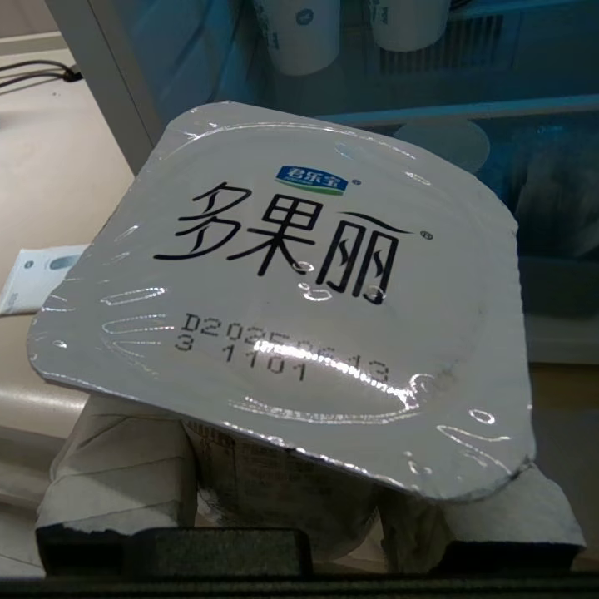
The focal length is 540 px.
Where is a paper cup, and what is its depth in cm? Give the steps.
Position in the image: (310, 44)
Opposite edges: (264, 37), (339, 37)
Apparent span = 339 − 264 = 75 px
Actual span ≈ 5.6 cm
Depth = focal length × actual span ÷ apparent span = 540 × 5.6 ÷ 75 = 40.3 cm
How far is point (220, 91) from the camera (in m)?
0.38
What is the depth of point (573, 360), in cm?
42.6
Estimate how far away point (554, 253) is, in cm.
36.9
